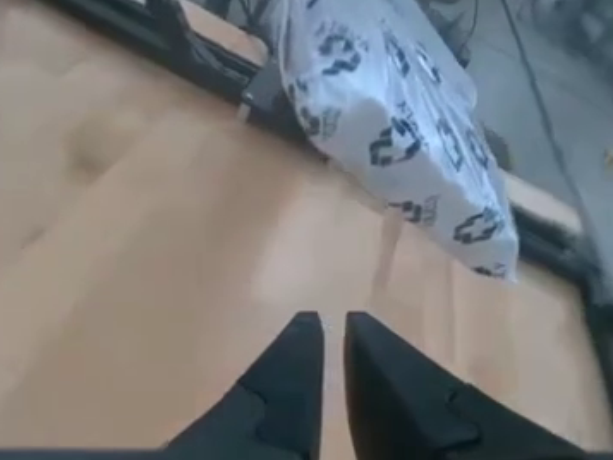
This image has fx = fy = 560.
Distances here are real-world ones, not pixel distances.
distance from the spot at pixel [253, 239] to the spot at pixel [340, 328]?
10 cm
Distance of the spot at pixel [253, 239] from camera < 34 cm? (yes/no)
no
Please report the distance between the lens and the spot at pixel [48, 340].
31 cm
